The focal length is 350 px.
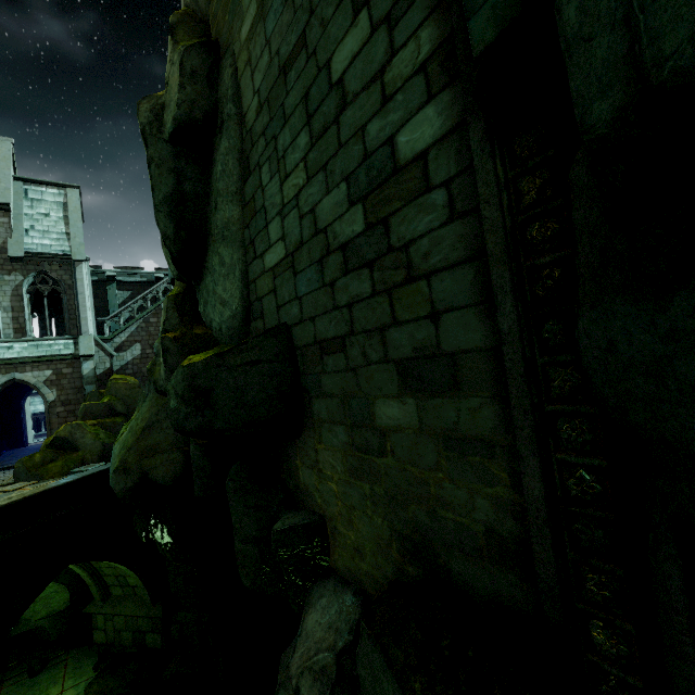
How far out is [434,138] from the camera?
3.62 meters

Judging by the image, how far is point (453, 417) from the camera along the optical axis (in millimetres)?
3727

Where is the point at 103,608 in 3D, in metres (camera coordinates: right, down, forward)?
(-10.41, 11.15, 14.84)

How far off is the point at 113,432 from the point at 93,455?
227 centimetres

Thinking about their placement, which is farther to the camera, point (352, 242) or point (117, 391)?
point (117, 391)

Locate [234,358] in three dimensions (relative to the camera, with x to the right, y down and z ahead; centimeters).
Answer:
(-224, 23, 687)

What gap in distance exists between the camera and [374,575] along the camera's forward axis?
16.8 feet

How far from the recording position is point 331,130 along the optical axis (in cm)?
507

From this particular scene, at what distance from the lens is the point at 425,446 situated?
4094mm

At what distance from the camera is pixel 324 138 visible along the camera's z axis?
5246mm

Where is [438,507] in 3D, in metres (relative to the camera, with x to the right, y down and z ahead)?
(1.04, 1.85, 4.00)

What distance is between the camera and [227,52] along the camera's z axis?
26.5 feet

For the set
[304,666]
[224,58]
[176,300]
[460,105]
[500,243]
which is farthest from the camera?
[176,300]

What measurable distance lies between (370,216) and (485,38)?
83.7 inches

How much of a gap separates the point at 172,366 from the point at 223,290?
154 inches

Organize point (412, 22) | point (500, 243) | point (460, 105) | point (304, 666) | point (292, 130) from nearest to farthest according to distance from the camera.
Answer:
point (500, 243) → point (460, 105) → point (412, 22) → point (304, 666) → point (292, 130)

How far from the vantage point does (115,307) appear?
2683 cm

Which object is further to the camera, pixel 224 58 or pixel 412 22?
pixel 224 58

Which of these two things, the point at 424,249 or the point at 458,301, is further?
the point at 424,249

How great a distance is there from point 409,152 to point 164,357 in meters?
10.1

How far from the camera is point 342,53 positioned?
473 centimetres

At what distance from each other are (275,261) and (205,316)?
372 centimetres

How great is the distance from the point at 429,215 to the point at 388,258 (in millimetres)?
760
